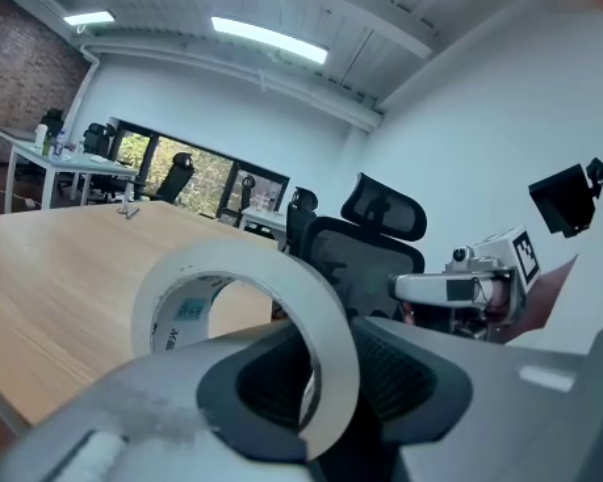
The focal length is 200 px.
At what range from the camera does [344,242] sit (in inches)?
22.23

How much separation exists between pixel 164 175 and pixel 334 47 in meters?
2.987

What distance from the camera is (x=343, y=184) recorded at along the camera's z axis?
257.2cm

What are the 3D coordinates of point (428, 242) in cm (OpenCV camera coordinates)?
(75.8, 2.3, 105.1)

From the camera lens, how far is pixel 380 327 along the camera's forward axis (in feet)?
0.291

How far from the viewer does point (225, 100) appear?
238.3 cm

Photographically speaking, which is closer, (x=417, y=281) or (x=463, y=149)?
(x=417, y=281)

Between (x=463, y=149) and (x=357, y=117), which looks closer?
(x=463, y=149)

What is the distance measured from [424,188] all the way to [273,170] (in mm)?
2086

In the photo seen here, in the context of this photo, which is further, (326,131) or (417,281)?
(326,131)

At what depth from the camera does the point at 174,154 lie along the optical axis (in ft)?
8.716

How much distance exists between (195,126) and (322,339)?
3322 millimetres

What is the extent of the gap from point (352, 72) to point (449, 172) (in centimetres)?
198.1

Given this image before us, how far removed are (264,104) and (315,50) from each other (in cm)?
139.7

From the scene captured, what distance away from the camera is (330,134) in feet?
8.517

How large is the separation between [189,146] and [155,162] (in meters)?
0.674

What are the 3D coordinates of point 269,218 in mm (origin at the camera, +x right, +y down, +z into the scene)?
(-372, -258, 2315)

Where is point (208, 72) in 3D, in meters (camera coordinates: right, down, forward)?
(-1.472, -2.446, 2.240)

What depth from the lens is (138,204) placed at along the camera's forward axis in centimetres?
85.2

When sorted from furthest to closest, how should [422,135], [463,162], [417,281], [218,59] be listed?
1. [218,59]
2. [422,135]
3. [463,162]
4. [417,281]

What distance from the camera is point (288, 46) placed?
49.87 inches

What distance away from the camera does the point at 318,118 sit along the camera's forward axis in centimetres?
252.4

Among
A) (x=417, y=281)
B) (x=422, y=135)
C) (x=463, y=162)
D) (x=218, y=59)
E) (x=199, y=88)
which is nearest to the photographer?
(x=417, y=281)
